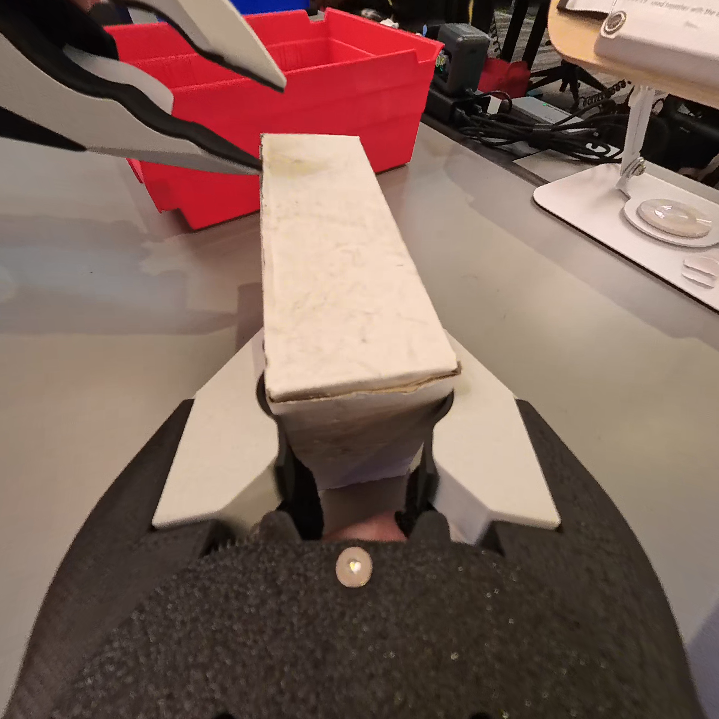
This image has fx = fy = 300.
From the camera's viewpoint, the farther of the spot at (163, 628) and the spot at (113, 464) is the spot at (113, 464).
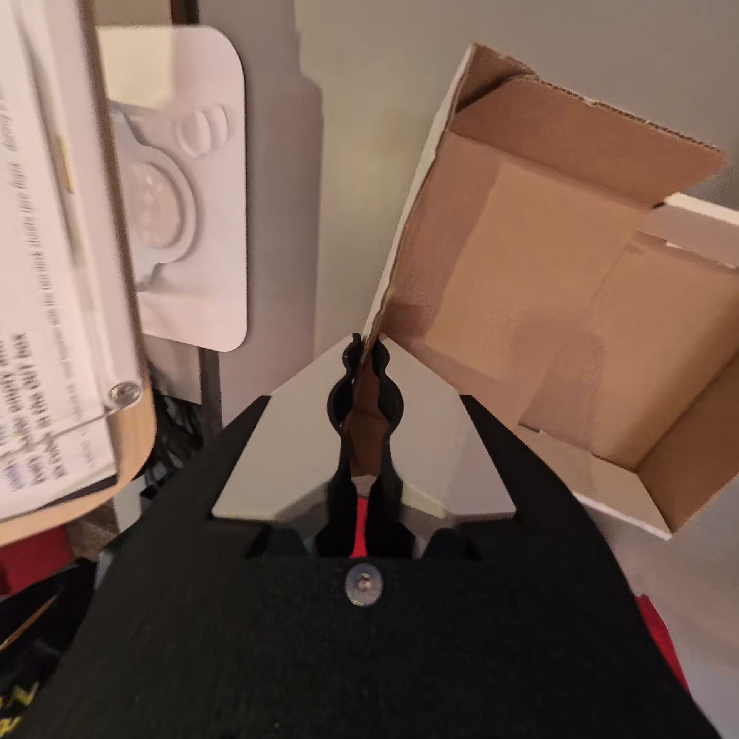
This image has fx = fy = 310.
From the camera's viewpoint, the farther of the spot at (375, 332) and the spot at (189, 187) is the spot at (189, 187).
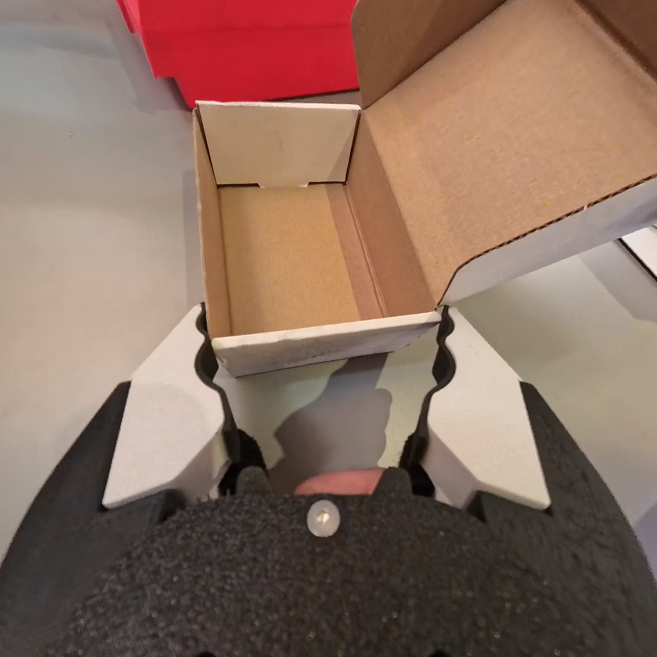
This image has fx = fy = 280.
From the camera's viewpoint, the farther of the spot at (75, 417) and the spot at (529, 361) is the spot at (529, 361).
